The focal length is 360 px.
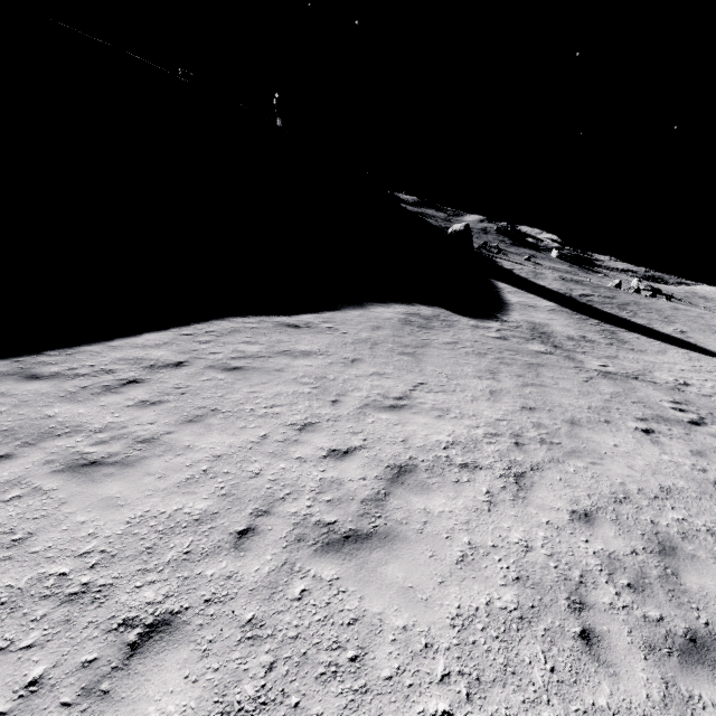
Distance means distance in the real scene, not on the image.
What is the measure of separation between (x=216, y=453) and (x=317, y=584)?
2987 mm

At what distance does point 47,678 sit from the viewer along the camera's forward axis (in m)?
3.09

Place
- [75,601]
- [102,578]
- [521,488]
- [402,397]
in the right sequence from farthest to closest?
1. [402,397]
2. [521,488]
3. [102,578]
4. [75,601]

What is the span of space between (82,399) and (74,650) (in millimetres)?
5181

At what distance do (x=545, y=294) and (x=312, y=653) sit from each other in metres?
37.1

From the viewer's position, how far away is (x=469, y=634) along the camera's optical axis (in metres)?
3.82

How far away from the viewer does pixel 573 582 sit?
4602 mm

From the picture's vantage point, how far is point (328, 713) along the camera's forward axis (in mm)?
3072

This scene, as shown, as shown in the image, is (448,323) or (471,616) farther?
(448,323)

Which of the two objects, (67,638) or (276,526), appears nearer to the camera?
(67,638)

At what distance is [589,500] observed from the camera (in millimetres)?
6301

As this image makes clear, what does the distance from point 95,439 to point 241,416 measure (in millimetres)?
2447

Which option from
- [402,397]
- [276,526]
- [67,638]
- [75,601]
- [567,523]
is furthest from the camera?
[402,397]

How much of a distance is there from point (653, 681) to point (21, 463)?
27.8 feet

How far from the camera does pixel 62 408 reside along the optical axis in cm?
682

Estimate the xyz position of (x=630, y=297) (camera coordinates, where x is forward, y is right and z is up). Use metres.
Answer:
(39.62, 30.15, 6.75)

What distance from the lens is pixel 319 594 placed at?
13.3 ft

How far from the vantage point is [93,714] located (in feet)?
9.52

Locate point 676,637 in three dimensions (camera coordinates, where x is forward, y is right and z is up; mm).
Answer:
(4133, 3674, -3222)

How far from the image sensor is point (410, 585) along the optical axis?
4289 millimetres

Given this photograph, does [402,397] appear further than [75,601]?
Yes

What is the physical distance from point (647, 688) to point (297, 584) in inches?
145

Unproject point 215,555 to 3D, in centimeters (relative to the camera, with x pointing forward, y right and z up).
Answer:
(437, -174, -241)
